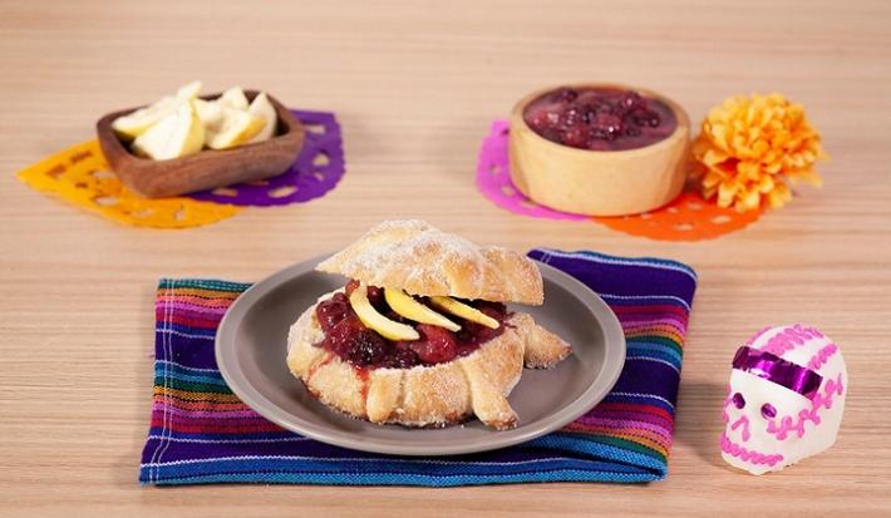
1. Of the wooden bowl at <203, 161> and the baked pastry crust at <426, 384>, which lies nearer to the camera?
The baked pastry crust.
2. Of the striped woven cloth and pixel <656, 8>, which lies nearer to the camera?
The striped woven cloth.
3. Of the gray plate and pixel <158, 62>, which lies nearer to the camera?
The gray plate.
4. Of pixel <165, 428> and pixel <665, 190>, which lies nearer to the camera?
Pixel <165, 428>.
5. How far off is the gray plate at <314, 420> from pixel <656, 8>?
78.8 centimeters.
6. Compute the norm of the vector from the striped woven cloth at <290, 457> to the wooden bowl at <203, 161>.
33.6 centimeters.
